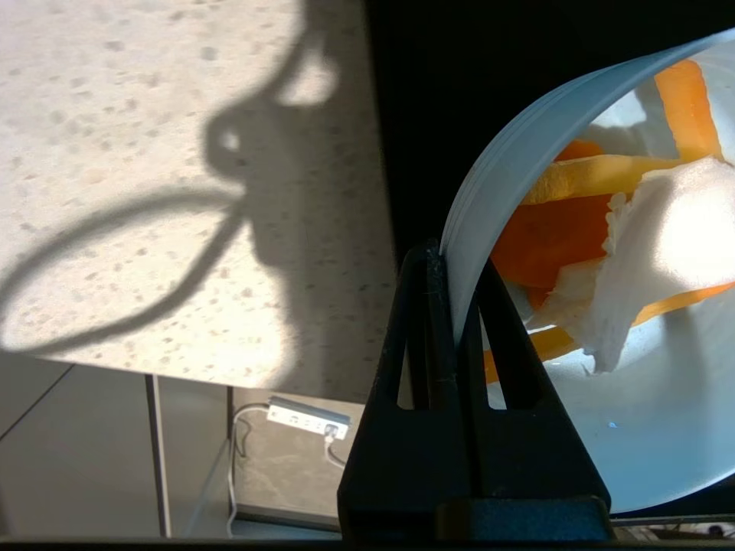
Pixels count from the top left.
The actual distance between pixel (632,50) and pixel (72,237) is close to 20.0 cm.
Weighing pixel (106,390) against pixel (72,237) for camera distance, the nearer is pixel (72,237).
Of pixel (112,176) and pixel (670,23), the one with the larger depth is pixel (112,176).
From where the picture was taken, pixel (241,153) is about 17.1 cm away.
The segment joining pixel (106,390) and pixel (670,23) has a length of 65.6 cm.
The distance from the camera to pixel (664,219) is 11.8 cm.
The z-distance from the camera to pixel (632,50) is 14.0 cm.
